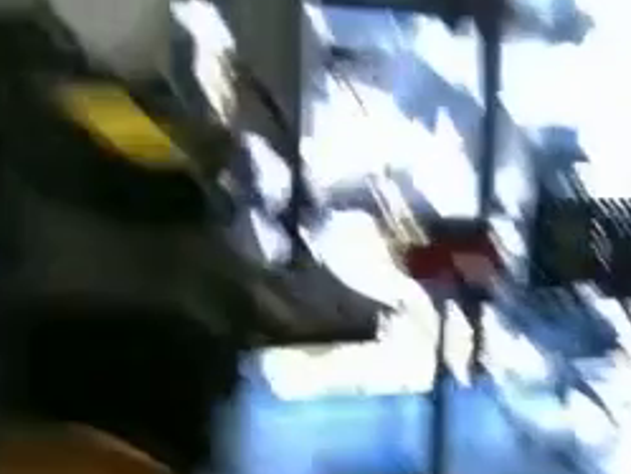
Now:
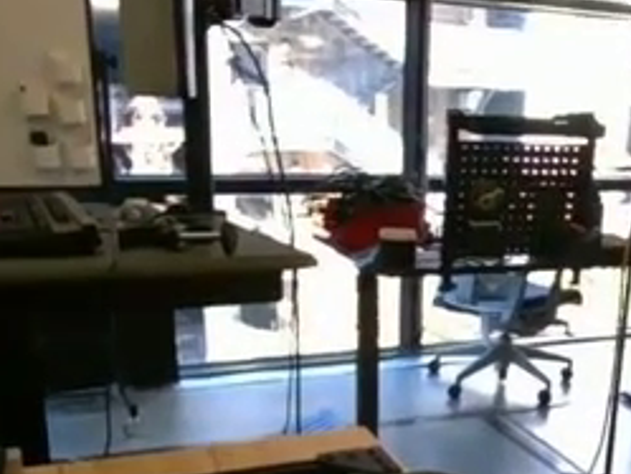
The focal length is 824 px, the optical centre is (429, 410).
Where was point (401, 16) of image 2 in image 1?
[478, 52]
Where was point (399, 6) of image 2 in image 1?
[476, 42]
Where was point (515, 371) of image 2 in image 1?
[582, 405]
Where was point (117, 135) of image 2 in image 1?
hidden
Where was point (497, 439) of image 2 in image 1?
out of view
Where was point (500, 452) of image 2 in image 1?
out of view
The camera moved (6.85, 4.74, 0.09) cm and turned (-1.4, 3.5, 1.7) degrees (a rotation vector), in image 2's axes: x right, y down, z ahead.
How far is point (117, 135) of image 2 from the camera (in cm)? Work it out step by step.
In image 1: hidden, so can't triangulate
Estimated depth ≈ 300.9 cm
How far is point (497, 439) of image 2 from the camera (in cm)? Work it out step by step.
In image 1: out of view, so can't triangulate
Estimated depth ≈ 318.2 cm
